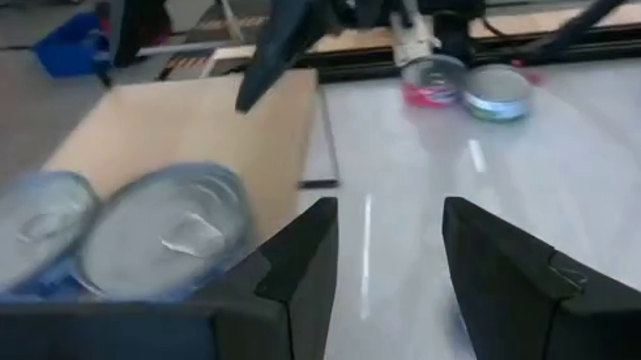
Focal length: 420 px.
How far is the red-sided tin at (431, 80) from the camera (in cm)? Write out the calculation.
Real size ≈ 8.0 cm
Edge pixels: (402, 80), (462, 80)
Apparent size = 462 − 402 = 60 px
Distance = focal length × real size / apparent size = 420 × 8.0 / 60 = 56.0 cm
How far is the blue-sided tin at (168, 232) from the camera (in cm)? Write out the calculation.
Real size ≈ 8.4 cm
Edge pixels: (92, 232), (248, 232)
Apparent size = 248 − 92 = 156 px
Distance = focal length × real size / apparent size = 420 × 8.4 / 156 = 22.6 cm
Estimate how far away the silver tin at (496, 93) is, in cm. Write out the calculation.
Real size ≈ 8.0 cm
Edge pixels: (464, 93), (530, 93)
Apparent size = 530 − 464 = 66 px
Distance = focal length × real size / apparent size = 420 × 8.0 / 66 = 50.9 cm
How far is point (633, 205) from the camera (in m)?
0.411
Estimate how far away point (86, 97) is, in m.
2.479
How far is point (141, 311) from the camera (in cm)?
3.5
